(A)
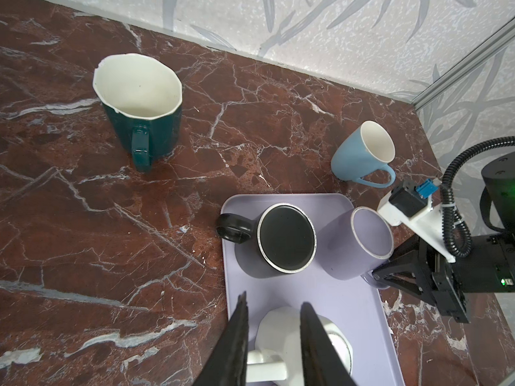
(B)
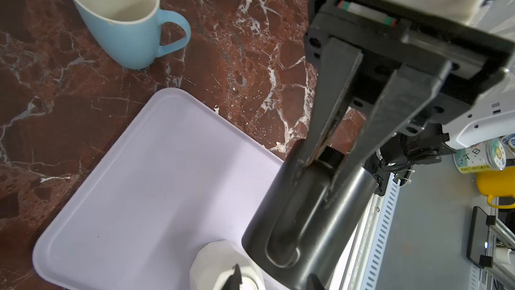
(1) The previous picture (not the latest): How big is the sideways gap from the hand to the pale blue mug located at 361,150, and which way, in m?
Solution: 0.156 metres to the right
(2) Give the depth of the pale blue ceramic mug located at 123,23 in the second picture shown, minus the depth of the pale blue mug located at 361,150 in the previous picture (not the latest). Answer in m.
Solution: -0.172 metres
